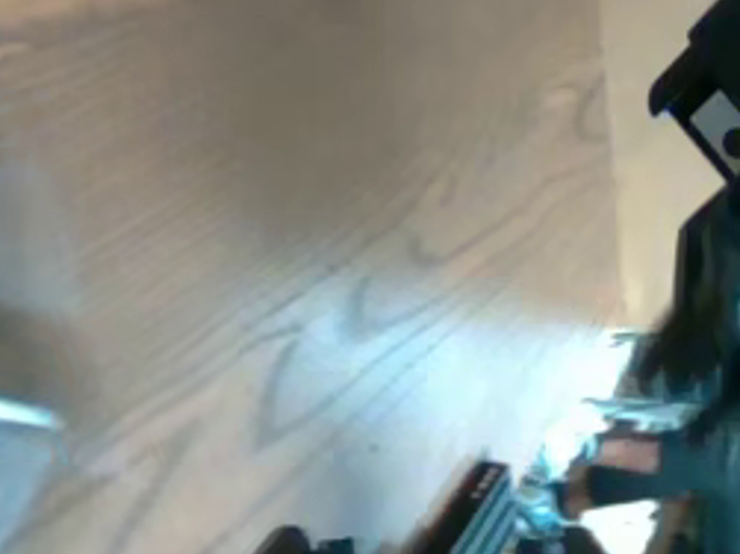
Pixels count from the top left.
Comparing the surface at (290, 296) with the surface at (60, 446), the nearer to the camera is the surface at (60, 446).
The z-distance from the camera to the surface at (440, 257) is 64 cm.
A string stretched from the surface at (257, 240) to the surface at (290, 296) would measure 4 cm.
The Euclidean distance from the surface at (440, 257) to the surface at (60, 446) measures 32 cm.
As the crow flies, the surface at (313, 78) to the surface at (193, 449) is 20 cm.
